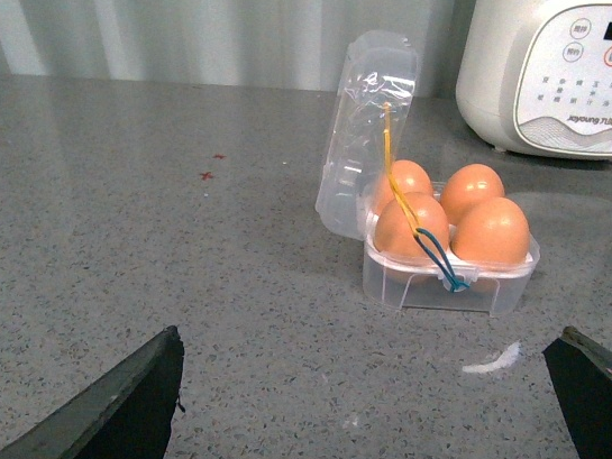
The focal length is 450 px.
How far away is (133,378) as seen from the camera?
8.0cm

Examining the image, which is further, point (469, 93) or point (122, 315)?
point (469, 93)

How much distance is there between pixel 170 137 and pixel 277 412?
384 mm

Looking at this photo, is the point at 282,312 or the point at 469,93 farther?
the point at 469,93

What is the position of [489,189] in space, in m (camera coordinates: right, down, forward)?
(0.116, -0.026, 0.280)

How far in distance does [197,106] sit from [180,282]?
1.346 ft

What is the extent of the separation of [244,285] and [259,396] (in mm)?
85

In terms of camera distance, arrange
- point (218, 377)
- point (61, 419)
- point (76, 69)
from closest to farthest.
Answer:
point (61, 419)
point (218, 377)
point (76, 69)

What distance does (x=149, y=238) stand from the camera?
320 mm

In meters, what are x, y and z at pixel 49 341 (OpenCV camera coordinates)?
(-0.131, 0.058, 0.231)

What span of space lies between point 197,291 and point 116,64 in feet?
1.94

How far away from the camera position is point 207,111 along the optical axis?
601mm

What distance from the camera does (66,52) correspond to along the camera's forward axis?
28.38 inches

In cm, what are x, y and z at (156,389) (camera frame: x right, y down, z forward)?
(-2.9, 3.1, 8.6)

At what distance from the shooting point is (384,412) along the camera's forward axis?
0.20 meters

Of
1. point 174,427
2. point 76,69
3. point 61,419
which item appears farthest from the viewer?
point 76,69

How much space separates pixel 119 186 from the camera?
392mm

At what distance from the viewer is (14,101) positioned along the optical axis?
613 mm

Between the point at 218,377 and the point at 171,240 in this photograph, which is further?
the point at 171,240

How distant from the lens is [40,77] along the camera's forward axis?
72.8cm

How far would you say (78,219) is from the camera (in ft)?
1.12

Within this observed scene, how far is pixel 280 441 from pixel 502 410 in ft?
0.34

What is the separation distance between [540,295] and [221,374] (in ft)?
0.66
